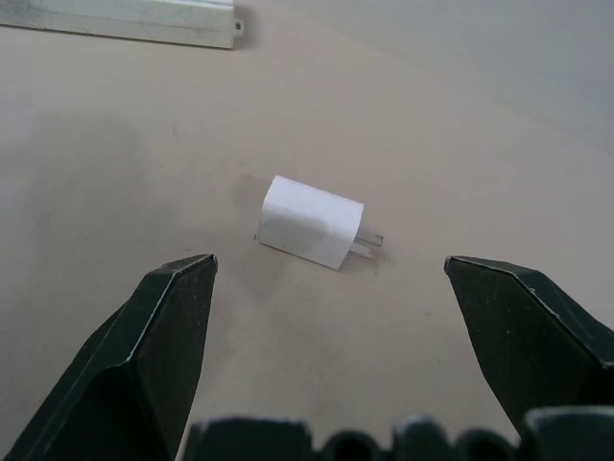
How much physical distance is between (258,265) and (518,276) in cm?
12.8

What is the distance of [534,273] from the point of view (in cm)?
7.4

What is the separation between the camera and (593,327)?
0.204 feet

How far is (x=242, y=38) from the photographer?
12.12 inches

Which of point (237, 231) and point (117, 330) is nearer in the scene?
point (117, 330)

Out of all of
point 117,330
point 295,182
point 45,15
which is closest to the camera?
point 117,330

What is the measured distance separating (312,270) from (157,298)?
12.2 centimetres

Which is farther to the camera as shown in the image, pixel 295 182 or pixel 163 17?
pixel 163 17

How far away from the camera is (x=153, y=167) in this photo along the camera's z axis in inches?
8.24

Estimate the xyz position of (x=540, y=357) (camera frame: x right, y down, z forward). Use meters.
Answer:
(0.042, 0.023, 0.066)

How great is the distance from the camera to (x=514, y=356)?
73mm

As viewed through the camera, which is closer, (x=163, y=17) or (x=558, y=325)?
(x=558, y=325)

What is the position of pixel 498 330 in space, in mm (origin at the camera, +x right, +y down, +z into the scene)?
(41, 21, 79)

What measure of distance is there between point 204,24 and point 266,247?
0.183 meters

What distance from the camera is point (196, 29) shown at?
0.272 meters

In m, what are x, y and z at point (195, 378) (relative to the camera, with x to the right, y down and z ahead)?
(-0.023, 0.032, 0.082)

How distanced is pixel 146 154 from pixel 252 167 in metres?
0.060

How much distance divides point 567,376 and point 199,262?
7.7cm

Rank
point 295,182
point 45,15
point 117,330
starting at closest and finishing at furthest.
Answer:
point 117,330
point 295,182
point 45,15

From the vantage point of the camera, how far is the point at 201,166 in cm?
21.7

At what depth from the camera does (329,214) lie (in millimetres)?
171

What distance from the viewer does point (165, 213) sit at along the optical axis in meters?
0.193
